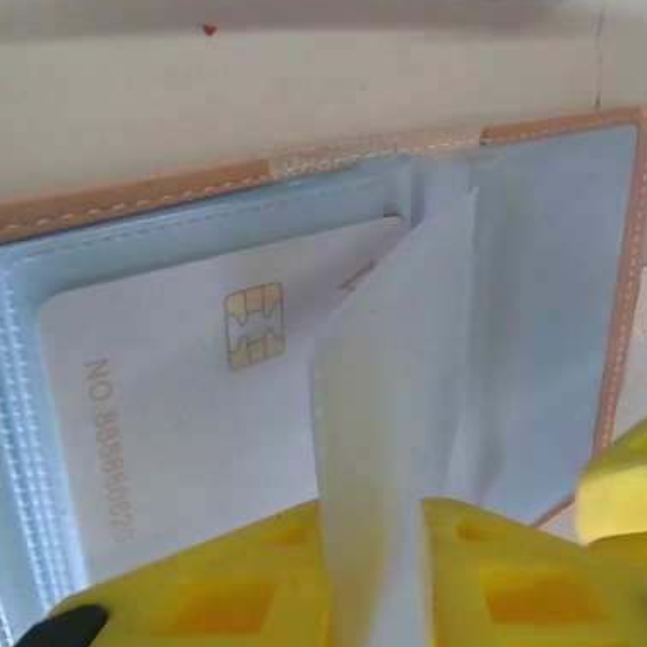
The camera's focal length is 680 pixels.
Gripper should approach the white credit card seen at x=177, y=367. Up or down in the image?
up
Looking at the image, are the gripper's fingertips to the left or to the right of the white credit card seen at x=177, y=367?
right
